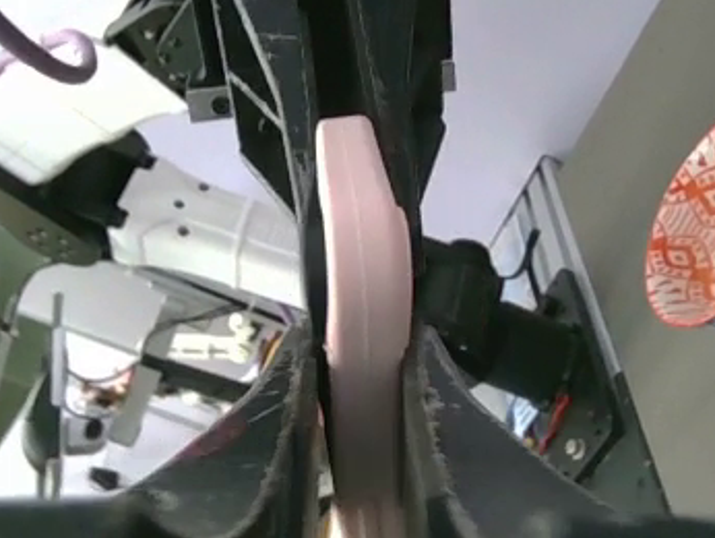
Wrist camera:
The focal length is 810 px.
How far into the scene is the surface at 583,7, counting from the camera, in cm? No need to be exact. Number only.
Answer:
76
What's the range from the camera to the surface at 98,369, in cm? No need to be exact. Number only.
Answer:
97
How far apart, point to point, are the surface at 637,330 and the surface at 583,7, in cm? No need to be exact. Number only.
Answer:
37
